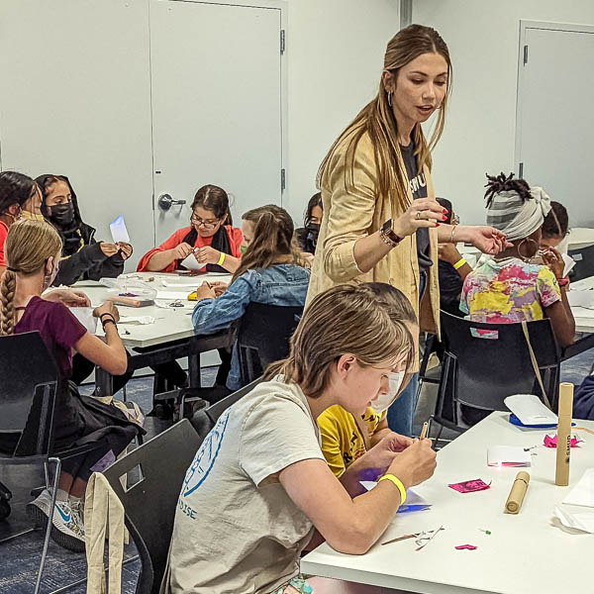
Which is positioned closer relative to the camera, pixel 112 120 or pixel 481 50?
pixel 112 120

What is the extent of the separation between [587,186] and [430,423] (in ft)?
15.5

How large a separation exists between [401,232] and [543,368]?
1.41 metres

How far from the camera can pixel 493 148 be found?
7402 millimetres

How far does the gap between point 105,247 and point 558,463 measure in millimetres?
3263

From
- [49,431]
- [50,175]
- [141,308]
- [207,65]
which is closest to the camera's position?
[49,431]

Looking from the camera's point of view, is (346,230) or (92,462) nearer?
(346,230)

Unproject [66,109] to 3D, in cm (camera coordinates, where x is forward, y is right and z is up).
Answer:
(565, -140, 114)

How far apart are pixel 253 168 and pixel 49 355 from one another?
3.63m

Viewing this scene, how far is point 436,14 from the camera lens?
23.7 ft

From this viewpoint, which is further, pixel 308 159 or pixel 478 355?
pixel 308 159

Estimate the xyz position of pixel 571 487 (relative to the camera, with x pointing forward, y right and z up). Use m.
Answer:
(1.91, 0.56, -0.39)

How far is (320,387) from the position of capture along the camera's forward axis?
6.05 feet

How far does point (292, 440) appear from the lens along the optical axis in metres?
1.68

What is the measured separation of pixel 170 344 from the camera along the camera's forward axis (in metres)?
3.87

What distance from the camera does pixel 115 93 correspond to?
19.0ft

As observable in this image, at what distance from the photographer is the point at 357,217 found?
2.41 meters

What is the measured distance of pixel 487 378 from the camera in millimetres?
3395

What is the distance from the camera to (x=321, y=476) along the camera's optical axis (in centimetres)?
165

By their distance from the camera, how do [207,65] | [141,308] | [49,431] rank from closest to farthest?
[49,431]
[141,308]
[207,65]

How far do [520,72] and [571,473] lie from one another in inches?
230

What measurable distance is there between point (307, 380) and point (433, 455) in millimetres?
289

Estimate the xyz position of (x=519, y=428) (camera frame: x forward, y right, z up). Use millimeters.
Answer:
(2324, 556, -328)
